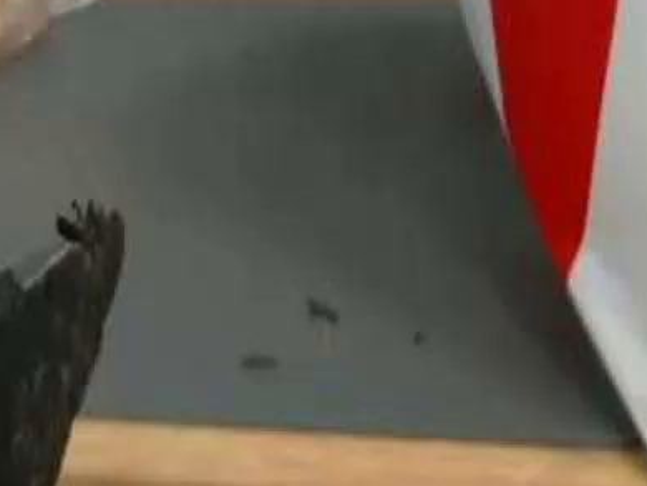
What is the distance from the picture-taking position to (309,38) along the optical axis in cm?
51.3

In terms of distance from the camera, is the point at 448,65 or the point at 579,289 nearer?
the point at 579,289

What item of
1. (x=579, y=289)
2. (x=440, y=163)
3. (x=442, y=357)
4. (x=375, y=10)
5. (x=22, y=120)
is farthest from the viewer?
(x=375, y=10)

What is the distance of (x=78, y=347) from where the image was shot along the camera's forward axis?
114 mm

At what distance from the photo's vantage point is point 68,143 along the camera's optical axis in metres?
0.408

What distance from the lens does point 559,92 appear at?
0.203 meters

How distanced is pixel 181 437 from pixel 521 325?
0.110m

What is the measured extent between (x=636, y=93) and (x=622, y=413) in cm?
7.5

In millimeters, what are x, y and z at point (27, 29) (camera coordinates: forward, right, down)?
(503, -177, -97)

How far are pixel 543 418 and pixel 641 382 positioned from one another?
3.4cm

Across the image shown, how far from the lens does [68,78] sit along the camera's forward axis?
0.482 m

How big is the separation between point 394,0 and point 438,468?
0.401 meters

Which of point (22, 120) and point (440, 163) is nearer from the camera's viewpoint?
point (440, 163)

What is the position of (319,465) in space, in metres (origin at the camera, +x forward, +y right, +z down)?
(0.223, -0.001, 0.046)

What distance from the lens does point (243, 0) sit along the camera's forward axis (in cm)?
59.0

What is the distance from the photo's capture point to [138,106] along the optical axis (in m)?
0.437

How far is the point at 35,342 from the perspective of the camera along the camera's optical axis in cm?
10.2

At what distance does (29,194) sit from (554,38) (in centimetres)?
25.0

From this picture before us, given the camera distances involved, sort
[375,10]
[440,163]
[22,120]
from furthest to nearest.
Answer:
1. [375,10]
2. [22,120]
3. [440,163]

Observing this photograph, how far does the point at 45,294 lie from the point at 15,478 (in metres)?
0.018

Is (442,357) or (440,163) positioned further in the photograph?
(440,163)

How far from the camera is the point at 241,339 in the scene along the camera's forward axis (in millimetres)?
270

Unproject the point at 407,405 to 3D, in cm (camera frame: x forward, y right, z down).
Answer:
(23.5, 2.5, 3.6)
